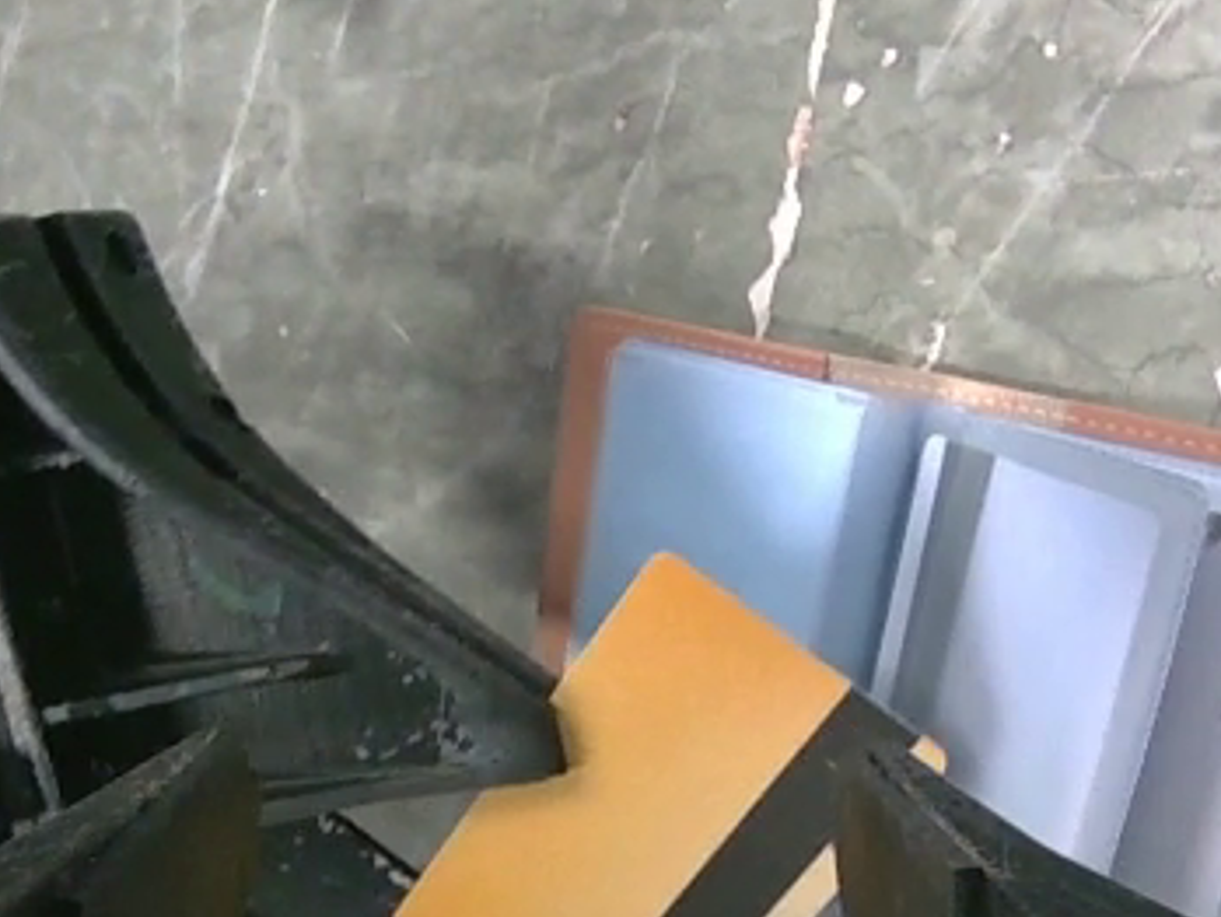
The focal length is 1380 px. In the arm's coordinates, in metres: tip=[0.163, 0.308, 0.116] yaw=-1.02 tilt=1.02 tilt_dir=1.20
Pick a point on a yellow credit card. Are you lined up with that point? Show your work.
Yellow credit card: at (620, 897)
Where the gripper would land if it went straight down: (1001, 649)
Offset right in the image ≈ -0.041 m
Offset up in the image ≈ -0.040 m
Image right, in the arm's axes = (cos(yaw), sin(yaw)) = (cos(-1.02), sin(-1.02)) = (0.523, -0.852)
Image up, in the arm's axes = (-sin(yaw), cos(yaw)) = (0.852, 0.523)
Move = offset right × image right + offset up × image up = -0.041 × (0.523, -0.852) + (-0.040) × (0.852, 0.523) = (-0.056, 0.014) m
New position = tip + move = (0.163, 0.308) + (-0.056, 0.014) = (0.107, 0.322) m
Distance to move = √((-0.056)² + 0.014²) = 0.058 m
Lined up (within 0.02 m)? 0.058 ≥ 0.02, so no
